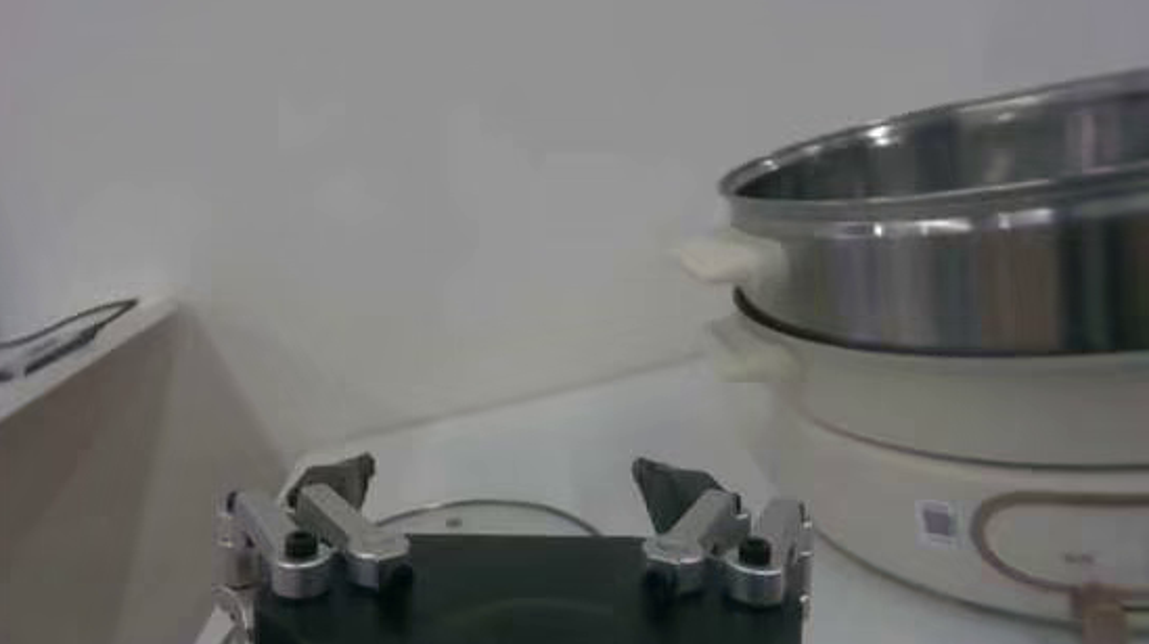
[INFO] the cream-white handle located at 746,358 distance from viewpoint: 0.405 m
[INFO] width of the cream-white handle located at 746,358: 0.032 m
